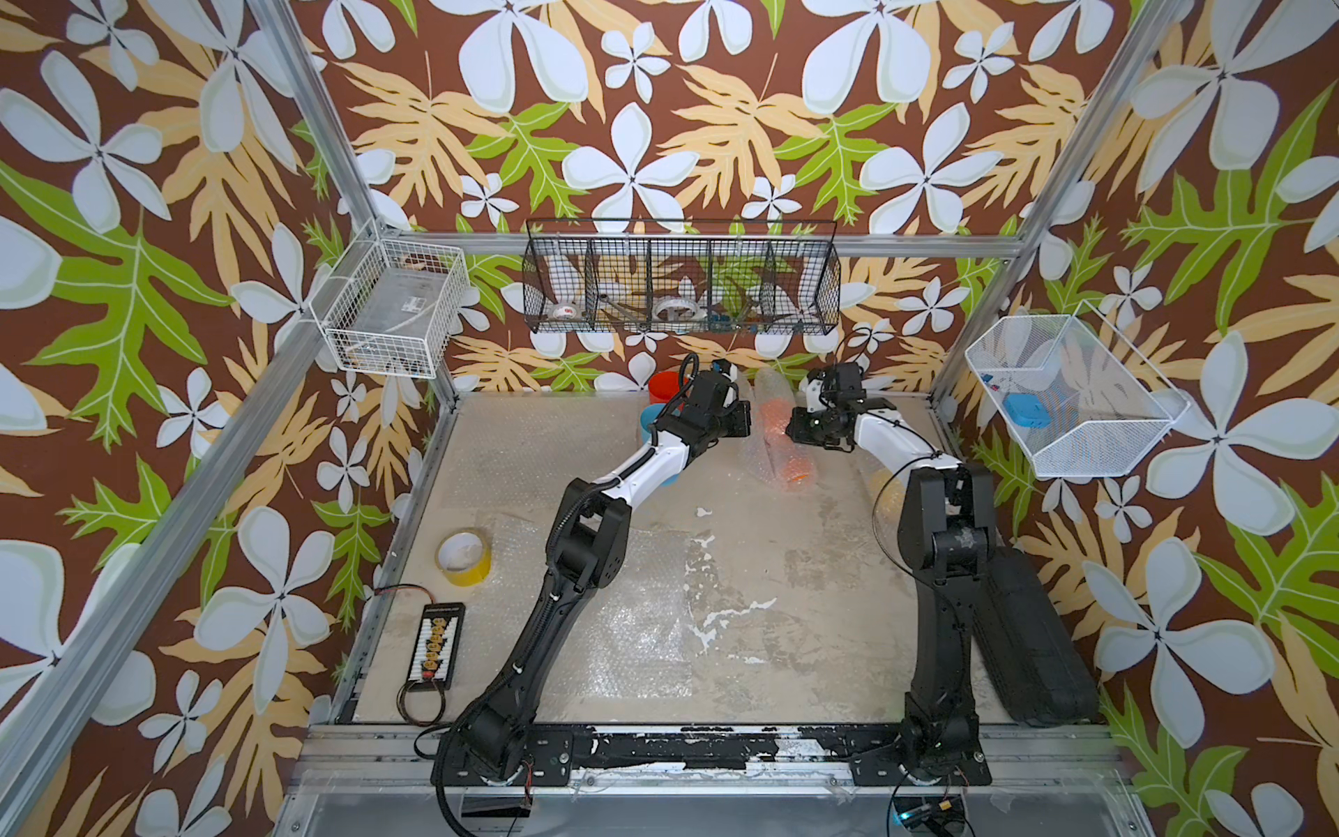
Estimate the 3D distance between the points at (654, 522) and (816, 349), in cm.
54.9
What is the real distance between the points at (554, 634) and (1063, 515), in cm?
85.2
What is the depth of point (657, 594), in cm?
88.5
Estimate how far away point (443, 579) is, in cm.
92.9
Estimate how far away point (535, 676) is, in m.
0.664
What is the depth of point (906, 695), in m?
0.703
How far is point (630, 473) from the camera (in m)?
0.710
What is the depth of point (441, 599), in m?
0.911
